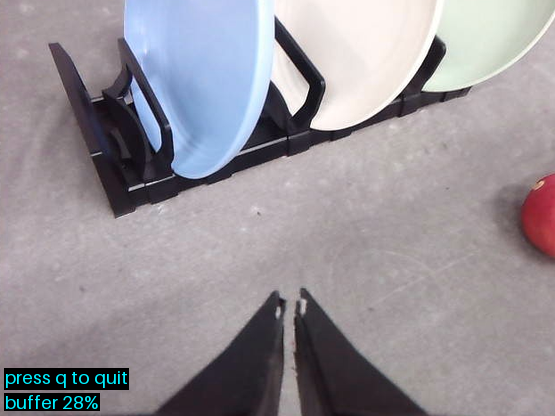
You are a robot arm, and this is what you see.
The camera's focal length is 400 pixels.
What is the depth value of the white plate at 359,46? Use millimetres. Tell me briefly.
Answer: The depth of the white plate at 359,46 is 356 millimetres.
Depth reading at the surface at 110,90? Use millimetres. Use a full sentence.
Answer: The surface at 110,90 appears at a camera distance of 366 millimetres.
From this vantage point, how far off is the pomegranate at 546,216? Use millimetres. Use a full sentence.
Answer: In camera coordinates, the pomegranate at 546,216 has a depth of 337 millimetres.
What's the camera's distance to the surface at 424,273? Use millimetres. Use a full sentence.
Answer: The image puts the surface at 424,273 at a depth of 344 millimetres.
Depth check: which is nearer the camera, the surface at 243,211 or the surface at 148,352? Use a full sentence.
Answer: Between the surface at 243,211 and the surface at 148,352, the one more in the foreground is the surface at 148,352.
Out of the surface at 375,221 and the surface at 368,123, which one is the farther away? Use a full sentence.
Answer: Out of the surface at 375,221 and the surface at 368,123, the one further from the camera is the surface at 368,123.
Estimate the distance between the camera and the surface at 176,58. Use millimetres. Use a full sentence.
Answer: Looking through the camera, the surface at 176,58 is about 353 millimetres away.
